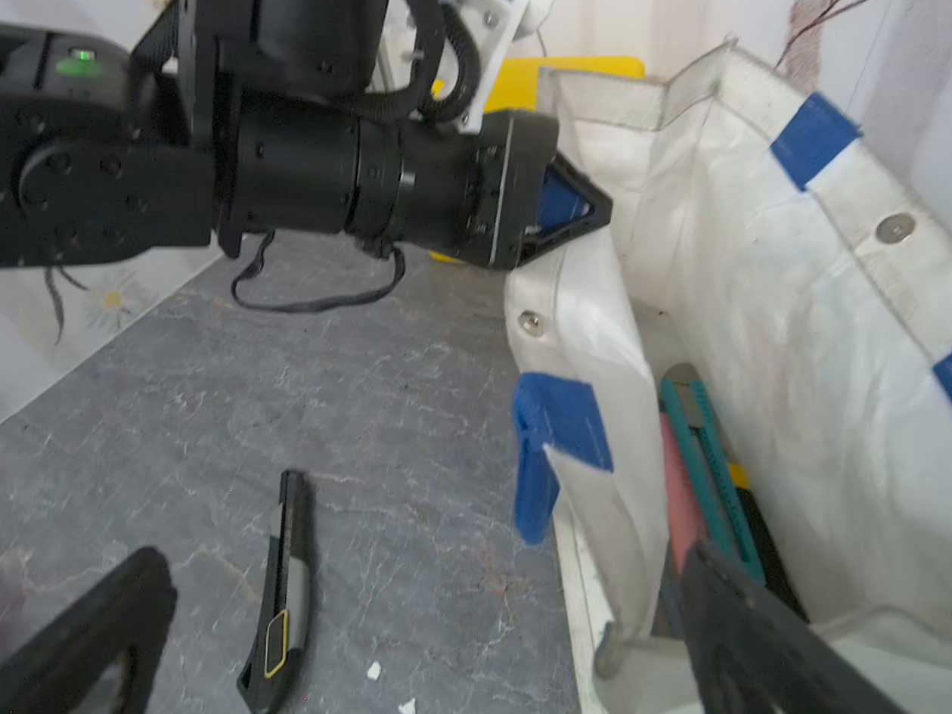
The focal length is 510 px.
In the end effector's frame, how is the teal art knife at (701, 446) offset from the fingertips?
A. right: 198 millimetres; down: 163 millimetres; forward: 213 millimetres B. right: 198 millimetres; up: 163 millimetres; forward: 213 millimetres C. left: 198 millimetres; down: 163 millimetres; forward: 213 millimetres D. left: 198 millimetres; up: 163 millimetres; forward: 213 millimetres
A
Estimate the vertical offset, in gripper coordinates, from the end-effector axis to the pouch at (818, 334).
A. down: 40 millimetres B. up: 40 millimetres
A
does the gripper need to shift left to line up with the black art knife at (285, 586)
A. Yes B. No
A
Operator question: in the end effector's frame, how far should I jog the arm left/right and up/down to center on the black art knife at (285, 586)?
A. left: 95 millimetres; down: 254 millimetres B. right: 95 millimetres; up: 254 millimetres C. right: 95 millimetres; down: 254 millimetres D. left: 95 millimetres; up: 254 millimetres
A
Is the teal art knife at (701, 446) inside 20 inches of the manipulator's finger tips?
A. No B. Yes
B
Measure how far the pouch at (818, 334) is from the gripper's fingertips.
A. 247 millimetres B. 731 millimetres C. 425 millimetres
A
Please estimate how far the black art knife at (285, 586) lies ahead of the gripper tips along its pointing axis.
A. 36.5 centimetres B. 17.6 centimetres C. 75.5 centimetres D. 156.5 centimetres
B
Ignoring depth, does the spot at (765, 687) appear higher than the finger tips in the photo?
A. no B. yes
A
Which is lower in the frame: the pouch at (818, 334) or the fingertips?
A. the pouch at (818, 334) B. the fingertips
B
